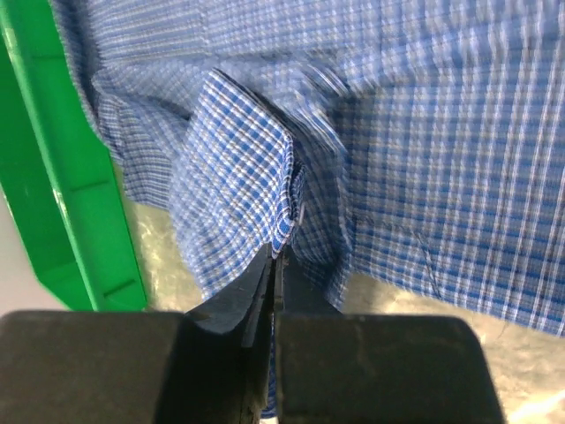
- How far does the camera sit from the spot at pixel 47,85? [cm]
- Around 30.5 centimeters.
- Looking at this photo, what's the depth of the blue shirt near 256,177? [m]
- Around 0.174 meters.
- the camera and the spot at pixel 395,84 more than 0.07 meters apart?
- Yes.
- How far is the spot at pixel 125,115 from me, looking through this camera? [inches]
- Around 11.6 inches.
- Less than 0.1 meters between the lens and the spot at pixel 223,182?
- No.
